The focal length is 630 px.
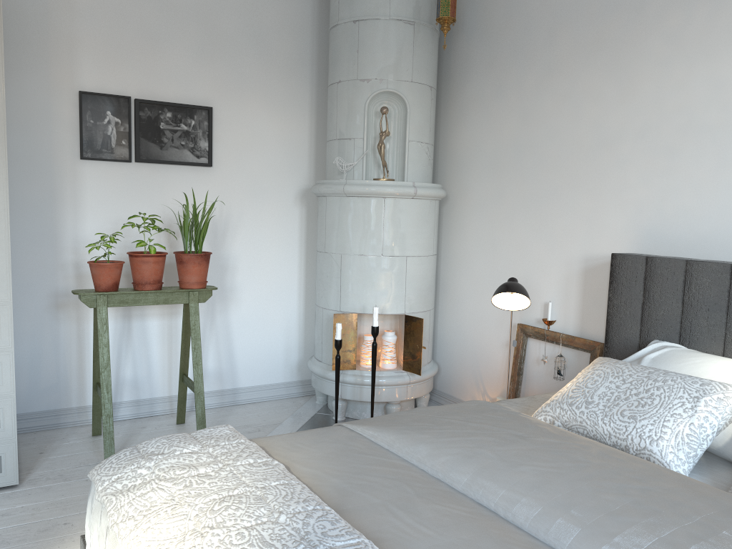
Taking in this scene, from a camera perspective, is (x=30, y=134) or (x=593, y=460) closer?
(x=593, y=460)

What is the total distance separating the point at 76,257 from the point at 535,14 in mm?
2658

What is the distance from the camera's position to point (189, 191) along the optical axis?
3575mm

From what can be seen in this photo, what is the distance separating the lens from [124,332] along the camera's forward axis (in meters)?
3.49

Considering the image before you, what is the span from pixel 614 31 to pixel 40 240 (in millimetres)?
2915

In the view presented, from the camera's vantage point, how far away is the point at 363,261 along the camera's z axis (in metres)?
3.40

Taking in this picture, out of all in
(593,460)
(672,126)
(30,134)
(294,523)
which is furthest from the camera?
(30,134)

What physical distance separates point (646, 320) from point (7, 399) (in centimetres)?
258

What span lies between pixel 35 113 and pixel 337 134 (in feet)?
4.99

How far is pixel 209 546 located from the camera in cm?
111

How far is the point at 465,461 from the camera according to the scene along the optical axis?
154cm

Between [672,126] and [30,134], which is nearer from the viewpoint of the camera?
[672,126]

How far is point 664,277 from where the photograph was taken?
2419 mm

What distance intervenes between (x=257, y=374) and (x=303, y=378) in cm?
32

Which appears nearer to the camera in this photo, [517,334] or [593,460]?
[593,460]

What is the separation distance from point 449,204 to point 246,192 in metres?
1.21

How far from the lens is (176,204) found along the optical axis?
140 inches

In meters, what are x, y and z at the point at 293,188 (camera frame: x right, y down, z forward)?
(-0.45, -0.60, 3.89)

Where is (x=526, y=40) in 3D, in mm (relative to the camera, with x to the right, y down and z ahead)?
(815, -1249, 3220)

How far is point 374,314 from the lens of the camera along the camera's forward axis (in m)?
3.17

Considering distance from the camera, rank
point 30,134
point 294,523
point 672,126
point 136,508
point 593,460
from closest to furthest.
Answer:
point 294,523 → point 136,508 → point 593,460 → point 672,126 → point 30,134

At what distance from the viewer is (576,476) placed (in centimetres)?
142

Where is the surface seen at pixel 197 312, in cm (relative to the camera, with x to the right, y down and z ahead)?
(-84, 13, 315)
